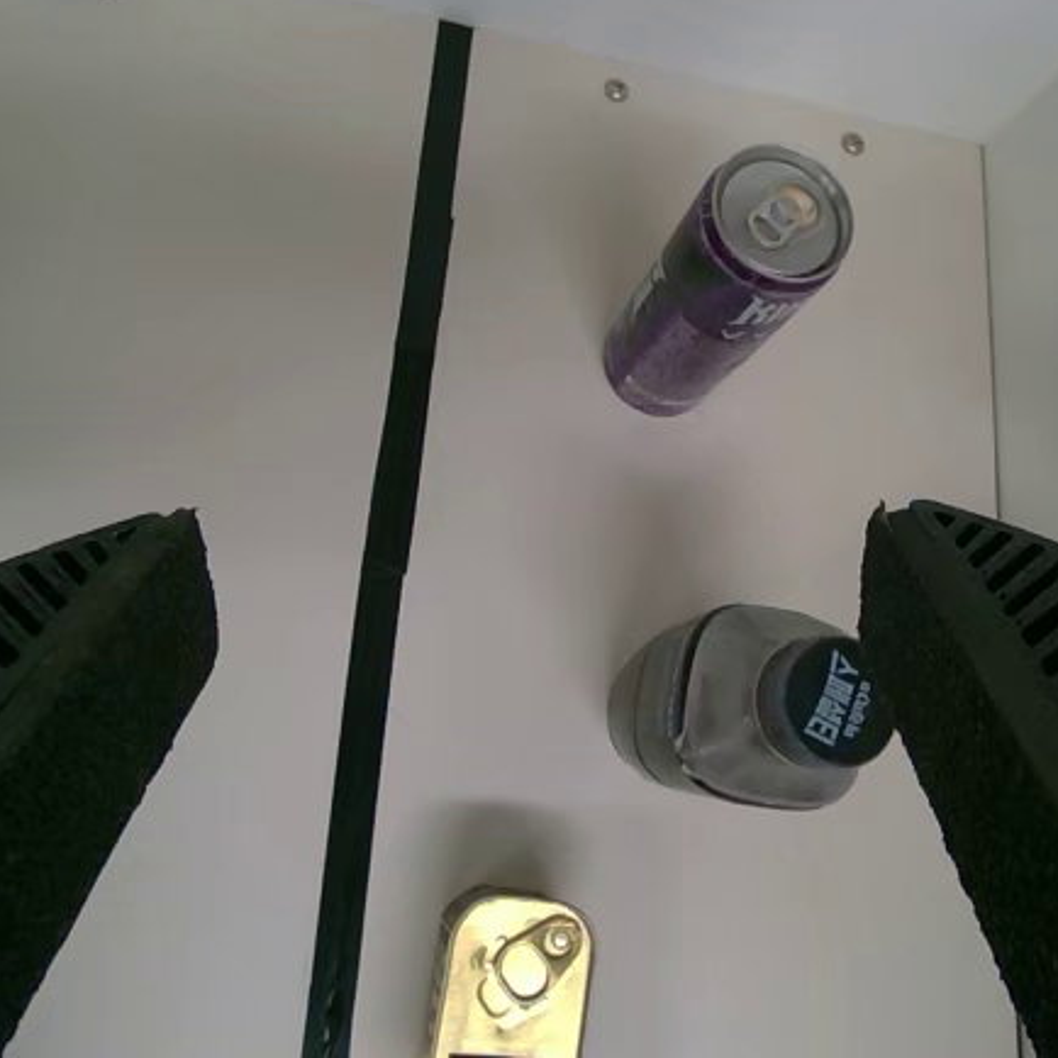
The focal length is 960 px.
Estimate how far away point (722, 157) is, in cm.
52.3
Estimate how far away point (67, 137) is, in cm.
43.7
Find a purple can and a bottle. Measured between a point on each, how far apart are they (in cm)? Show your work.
Purple can: pixel (764, 235), depth ≈ 33.7 cm
Bottle: pixel (754, 705), depth ≈ 29.7 cm
Offset across the image ≈ 15.6 cm
Depth offset = 33.7 − 29.7 = 4.0 cm
Total distance = √(offset across the image² + depth offset²) = √(15.6² + 4.0²) = 16.1 cm
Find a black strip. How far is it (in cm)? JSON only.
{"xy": [391, 522], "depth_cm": 42.9}
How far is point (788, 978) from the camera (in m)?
0.42
